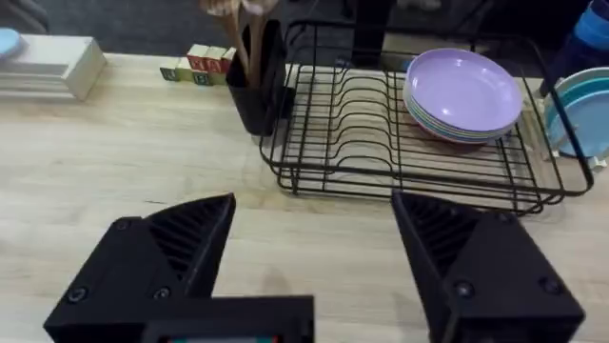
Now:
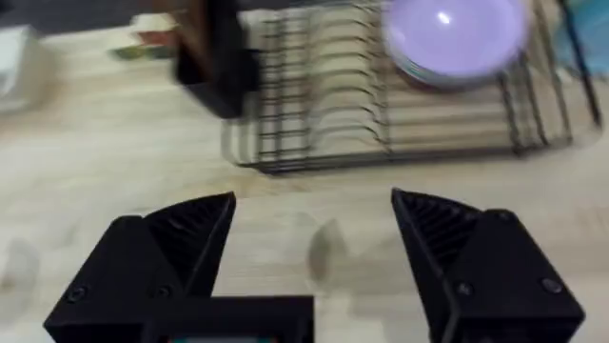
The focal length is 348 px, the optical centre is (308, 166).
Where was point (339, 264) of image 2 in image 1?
[345, 285]
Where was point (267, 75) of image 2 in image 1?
[299, 113]
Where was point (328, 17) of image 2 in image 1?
[357, 78]
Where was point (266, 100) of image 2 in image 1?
[295, 131]
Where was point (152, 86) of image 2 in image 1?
[192, 103]
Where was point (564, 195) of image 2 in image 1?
[563, 252]
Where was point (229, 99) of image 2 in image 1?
[265, 114]
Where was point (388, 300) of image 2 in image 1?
[393, 328]
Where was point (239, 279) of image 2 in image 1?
[241, 285]
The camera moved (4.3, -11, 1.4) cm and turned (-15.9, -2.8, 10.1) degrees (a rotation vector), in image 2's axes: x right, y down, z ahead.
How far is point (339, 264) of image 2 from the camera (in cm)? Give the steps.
Match in image 1: (345, 285)
Lens distortion: small
Without the rotation = (345, 285) rotated by (15.9, 2.8, -10.1) degrees = (371, 176)
Disparity in y = 176 − 264 = -88 px
Pixels from centre = 176 − 166 = 10 px
Depth = (focal length × move down − pixels from centre × move ahead) / disparity = (348 × (-11) − 10 × 1.4) / (-88) = (-3828 − 14) / (-88) = -3842 / (-88) = 43.7 cm
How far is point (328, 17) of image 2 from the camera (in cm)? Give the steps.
Match in image 1: (357, 78)
Lens distortion: small
Without the rotation = (357, 78) rotated by (15.9, 2.8, -10.1) degrees = (354, -47)
Disparity in y = -47 − 17 = -64 px
Pixels from centre = -47 − 166 = -213 px
Depth = (focal length × move down − pixels from centre × move ahead) / disparity = (348 × (-11) − (-213) × 1.4) / (-64) = (-3828 − (-298.2)) / (-64) = -3529.8 / (-64) = 55.2 cm
